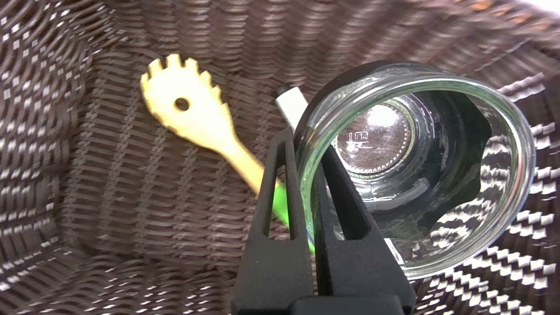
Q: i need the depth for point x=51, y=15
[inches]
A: 6.3
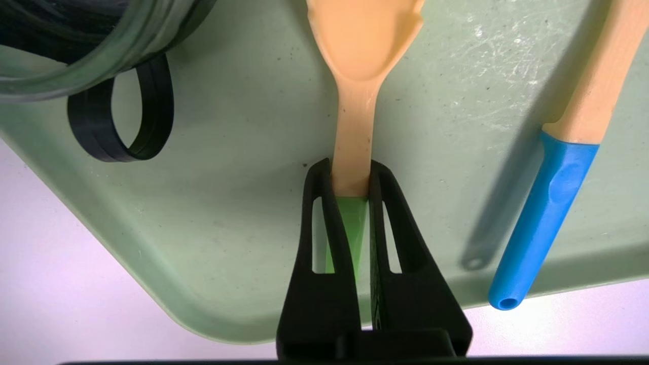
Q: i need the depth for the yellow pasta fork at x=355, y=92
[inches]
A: 3.7
